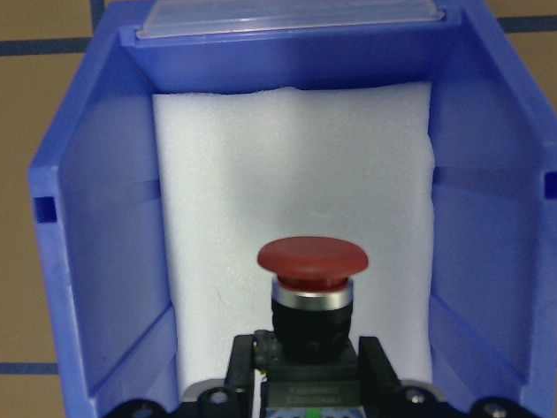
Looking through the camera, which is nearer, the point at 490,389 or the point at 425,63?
the point at 490,389

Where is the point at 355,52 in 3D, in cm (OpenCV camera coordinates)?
(4.3, -8.6, 22.6)

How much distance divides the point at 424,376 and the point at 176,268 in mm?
179

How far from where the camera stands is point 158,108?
0.832 feet

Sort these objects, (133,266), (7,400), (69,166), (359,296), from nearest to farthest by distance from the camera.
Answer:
(69,166), (133,266), (359,296), (7,400)

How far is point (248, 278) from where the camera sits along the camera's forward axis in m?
0.268

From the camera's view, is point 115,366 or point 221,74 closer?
point 115,366

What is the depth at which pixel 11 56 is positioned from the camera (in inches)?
11.22

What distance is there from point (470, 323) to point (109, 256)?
0.603ft

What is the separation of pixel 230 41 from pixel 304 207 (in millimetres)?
106

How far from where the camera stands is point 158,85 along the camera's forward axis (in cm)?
24.8

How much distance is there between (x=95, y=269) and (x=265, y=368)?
93 mm

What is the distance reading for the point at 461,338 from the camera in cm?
21.9

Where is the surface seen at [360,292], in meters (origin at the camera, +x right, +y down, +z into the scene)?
(0.053, 0.054, 0.266)

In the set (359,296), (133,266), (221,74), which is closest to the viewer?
(133,266)

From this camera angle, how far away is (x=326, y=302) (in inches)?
5.06

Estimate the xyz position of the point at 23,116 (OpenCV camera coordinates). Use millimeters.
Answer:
(-180, -66, 290)

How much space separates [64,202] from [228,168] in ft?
0.371

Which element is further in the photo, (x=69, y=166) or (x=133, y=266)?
(x=133, y=266)

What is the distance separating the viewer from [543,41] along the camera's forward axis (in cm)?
27.3

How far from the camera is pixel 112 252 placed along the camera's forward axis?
7.81 inches

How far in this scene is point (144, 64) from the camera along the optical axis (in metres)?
0.231

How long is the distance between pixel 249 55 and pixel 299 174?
76mm
